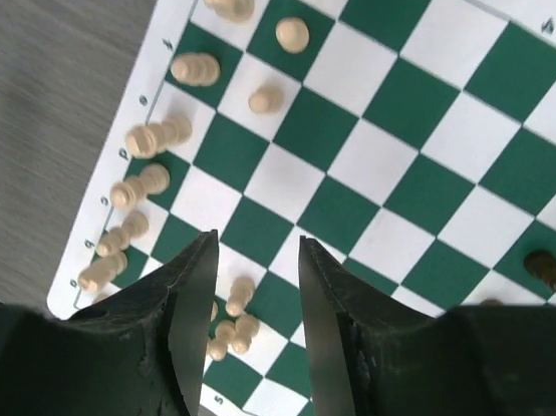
Q1. If you tore the picture into two strips with a vertical tear separating the tiny cream chess pawn @ <128, 192> from the dark brown pawn @ <541, 264>, which strip would the dark brown pawn @ <541, 264> be on, the left or right strip?
A1. right

Q2. Which way, leftward or rightward in the camera's view, must the dark brown pawn @ <541, 264> be slid to knock into the tiny cream chess pawn @ <128, 192>?
A2. leftward

Q3. In a top-to-bottom list of what's in the photo, would the dark brown pawn @ <541, 264> be placed after the tiny cream chess pawn @ <128, 192>?
A3. yes

Q4. Compared with the right side of the image, does the left side show more or less of the green-and-white checked board @ <421, 148>?
A4. less

